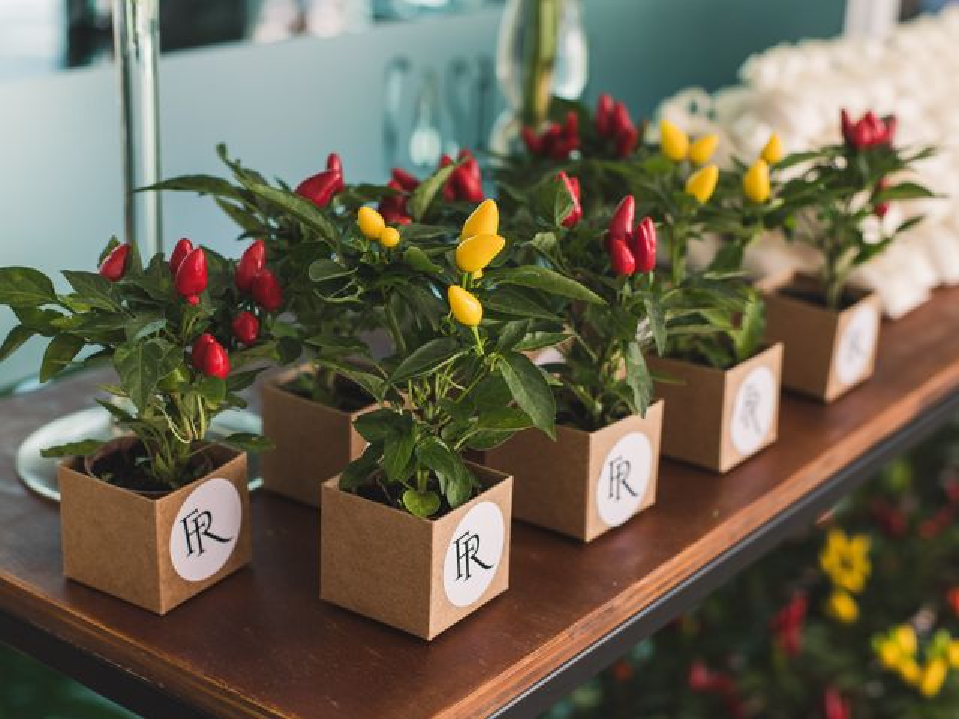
What's the small square planter at pixel (415, 556)'s width? -> 65mm
how far between the potted chili pepper plant at pixel (438, 417) and the brown paper box planter at pixel (156, 534) -> 158mm
camera to the brown paper box planter at pixel (156, 534) distance pls -> 1162mm
I need the length of the potted chili pepper plant at pixel (438, 417). -> 225mm
What would the white paper tag at pixel (206, 531) measure tip to tip? -> 57mm
